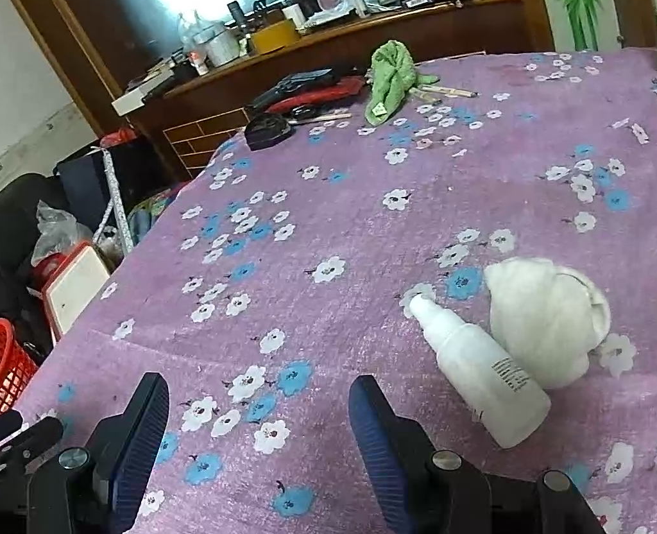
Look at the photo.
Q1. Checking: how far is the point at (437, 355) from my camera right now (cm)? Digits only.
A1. 19.5

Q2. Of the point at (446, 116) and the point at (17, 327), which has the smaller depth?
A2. point at (446, 116)

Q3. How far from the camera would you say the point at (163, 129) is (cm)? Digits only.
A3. 114.1

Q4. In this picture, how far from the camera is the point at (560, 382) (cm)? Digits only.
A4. 16.4

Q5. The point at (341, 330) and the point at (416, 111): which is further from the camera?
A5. point at (416, 111)

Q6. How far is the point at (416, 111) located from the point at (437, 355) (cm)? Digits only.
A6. 36.6

